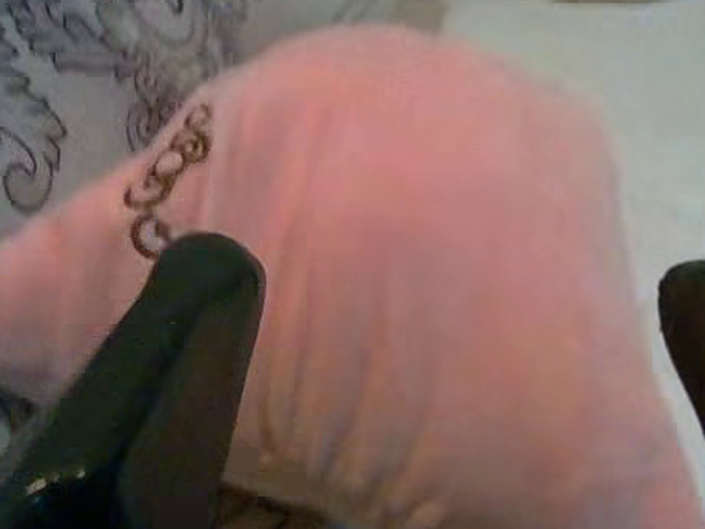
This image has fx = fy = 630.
Operator: Give me the range from the camera to pixel x=241, y=39. Report lengths in centimetres.
Robot: 39.3
Operator: Estimate the true distance between pixel x=381, y=320 and pixel x=148, y=117. Report lengths in centimetres.
Robot: 17.4
Operator: Find the real distance, not the image one, between pixel x=454, y=435 and pixel x=503, y=312. Report lengths in centimetres.
Robot: 3.7
Operator: Give me the direct distance from pixel x=247, y=332 to pixel x=241, y=39. Report lengths in centimetres.
Robot: 33.5
